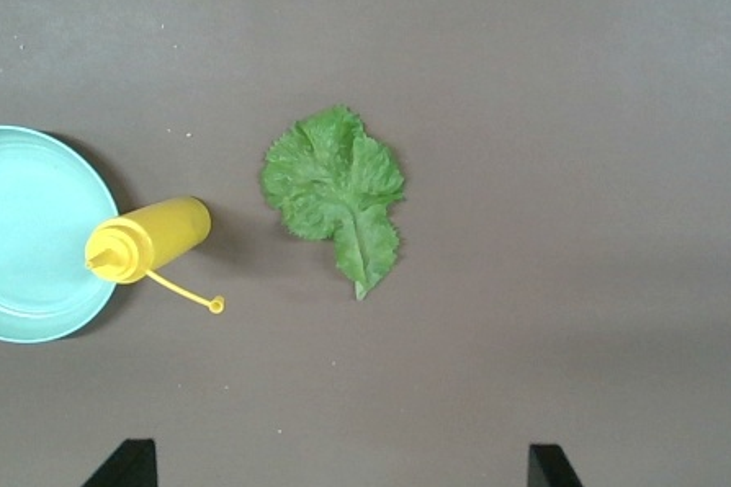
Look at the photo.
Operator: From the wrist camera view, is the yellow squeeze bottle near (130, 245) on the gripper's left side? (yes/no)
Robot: yes
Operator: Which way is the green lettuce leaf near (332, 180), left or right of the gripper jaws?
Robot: left
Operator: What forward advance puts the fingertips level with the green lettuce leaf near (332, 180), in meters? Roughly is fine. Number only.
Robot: 0.40
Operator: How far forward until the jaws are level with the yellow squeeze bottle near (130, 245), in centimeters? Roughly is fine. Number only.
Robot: 27
